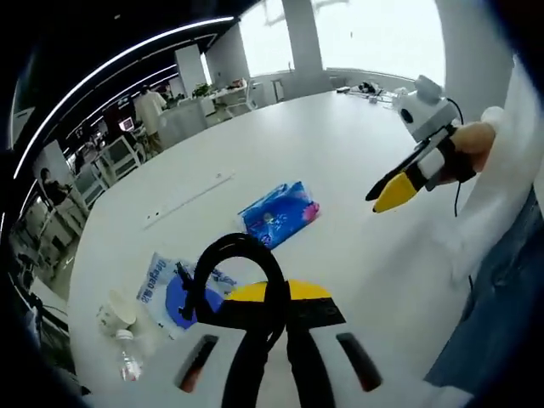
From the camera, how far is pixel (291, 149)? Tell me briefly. I'd say 51.0 cm.
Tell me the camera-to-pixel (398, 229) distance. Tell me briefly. I'd say 25.2 cm.
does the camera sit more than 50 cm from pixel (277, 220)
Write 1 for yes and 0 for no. 0
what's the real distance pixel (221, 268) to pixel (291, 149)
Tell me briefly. I'd say 38.2 cm.
